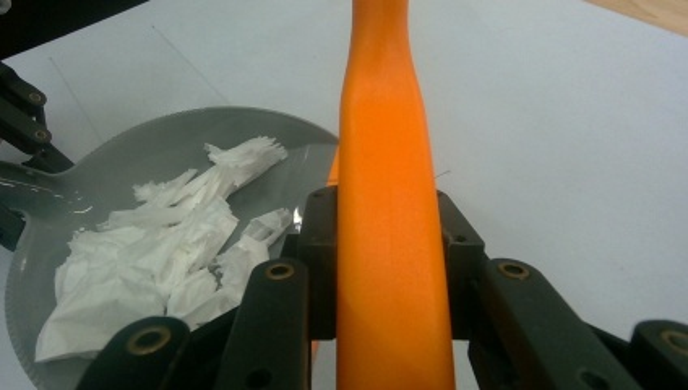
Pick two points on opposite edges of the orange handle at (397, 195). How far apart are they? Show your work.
True span: about 2.3 cm
Opposite edges: (338, 195), (435, 195)
Apparent span = 435 - 338 = 97 px
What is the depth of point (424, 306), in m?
0.07
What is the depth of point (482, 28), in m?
0.30
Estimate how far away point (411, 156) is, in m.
0.09
